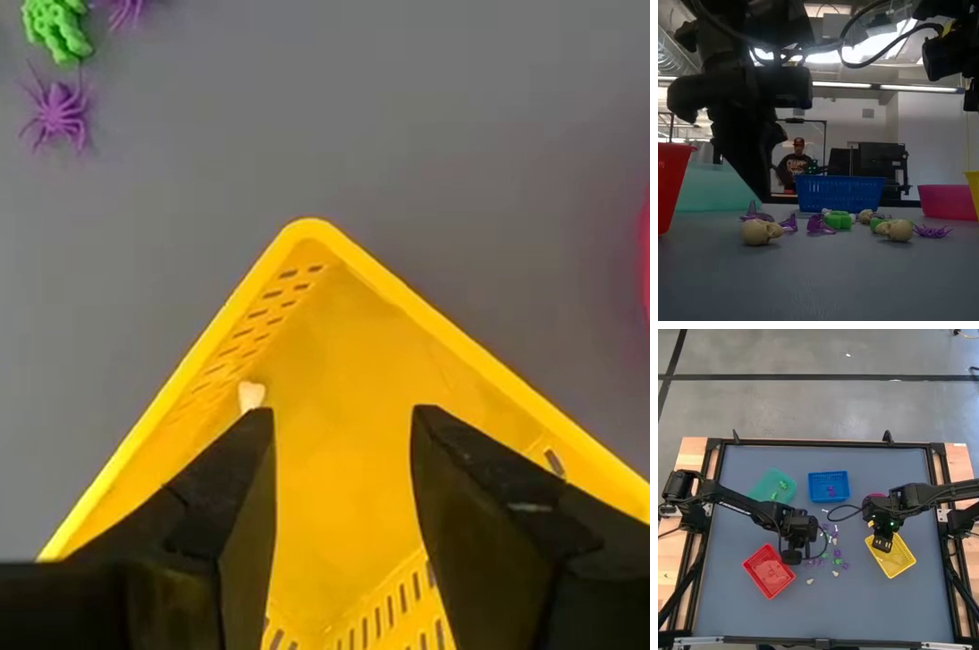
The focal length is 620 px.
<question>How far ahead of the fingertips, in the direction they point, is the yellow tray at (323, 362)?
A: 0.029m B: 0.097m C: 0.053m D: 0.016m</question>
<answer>B</answer>
